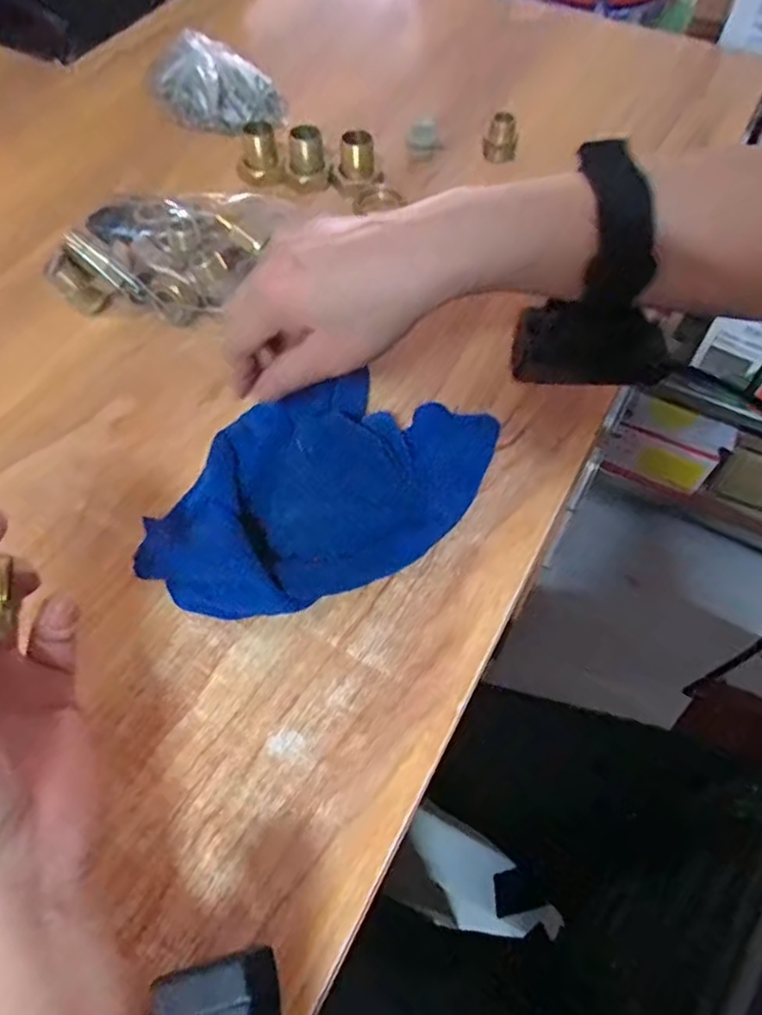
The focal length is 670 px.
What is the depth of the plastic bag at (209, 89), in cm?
53.9
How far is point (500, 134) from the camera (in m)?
0.514
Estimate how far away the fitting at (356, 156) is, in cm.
49.4
